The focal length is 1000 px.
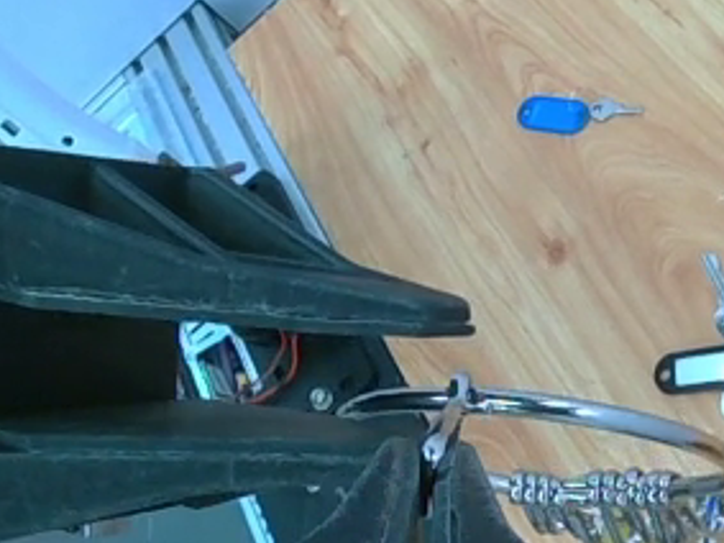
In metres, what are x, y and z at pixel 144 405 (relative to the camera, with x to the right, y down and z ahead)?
(-0.040, 0.025, 0.188)

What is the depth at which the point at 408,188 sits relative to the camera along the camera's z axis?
2.113ft

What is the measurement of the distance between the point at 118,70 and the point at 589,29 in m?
0.435

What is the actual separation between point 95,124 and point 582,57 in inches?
11.21

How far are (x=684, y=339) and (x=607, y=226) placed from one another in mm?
84

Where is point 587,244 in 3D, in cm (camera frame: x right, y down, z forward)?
(12.7, -1.5, 55.1)

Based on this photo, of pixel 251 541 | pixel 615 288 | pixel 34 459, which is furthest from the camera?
pixel 251 541

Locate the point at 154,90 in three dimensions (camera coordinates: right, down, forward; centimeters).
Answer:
(-16.5, -14.4, 83.8)

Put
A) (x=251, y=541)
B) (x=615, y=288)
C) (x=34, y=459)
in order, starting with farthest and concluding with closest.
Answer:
(x=251, y=541) > (x=615, y=288) > (x=34, y=459)

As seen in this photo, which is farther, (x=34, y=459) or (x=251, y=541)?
(x=251, y=541)

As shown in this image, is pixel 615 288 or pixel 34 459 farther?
pixel 615 288

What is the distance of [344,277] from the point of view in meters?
0.158

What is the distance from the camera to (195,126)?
2.593ft

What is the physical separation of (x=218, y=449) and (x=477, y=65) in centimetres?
52.9

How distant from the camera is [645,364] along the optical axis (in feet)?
1.649

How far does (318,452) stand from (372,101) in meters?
0.555

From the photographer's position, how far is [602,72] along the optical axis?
592 mm

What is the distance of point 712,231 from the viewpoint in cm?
51.0

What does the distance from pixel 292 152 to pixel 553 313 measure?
0.255 meters

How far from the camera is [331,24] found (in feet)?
2.460

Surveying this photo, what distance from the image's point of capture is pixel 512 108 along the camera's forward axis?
620mm

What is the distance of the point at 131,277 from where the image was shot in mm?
156
